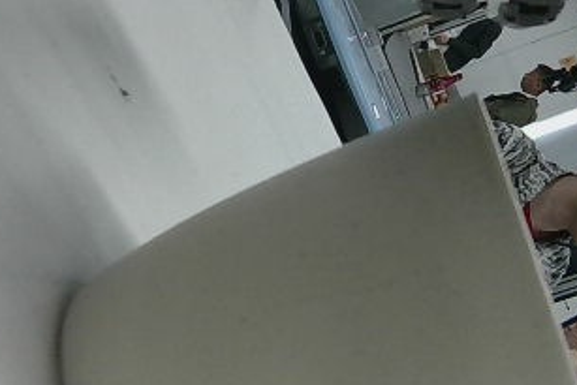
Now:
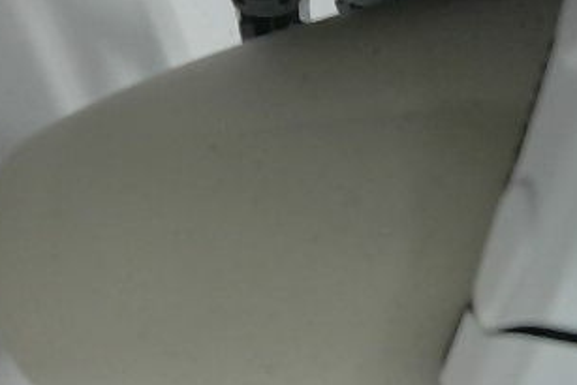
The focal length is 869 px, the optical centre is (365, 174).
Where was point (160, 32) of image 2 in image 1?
[200, 147]
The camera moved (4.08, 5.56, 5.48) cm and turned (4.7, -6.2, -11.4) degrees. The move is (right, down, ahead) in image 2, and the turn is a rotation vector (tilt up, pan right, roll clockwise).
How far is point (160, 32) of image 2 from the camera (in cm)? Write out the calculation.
In image 1: (200, 147)
Lens distortion: small
Without the rotation = (200, 147) rotated by (-4.7, 6.2, 11.4) degrees = (297, 195)
Parallax in y = 195 − 32 = 163 px
Pixels from centre = 195 − 174 = 21 px
Depth = (focal length × move down − pixels from centre × move ahead) ÷ parallax = (869 × 5.56 − 21 × 5.48) ÷ 163 = (4831.64 − 115.08) ÷ 163 = 4716.56 ÷ 163 = 28.9 cm
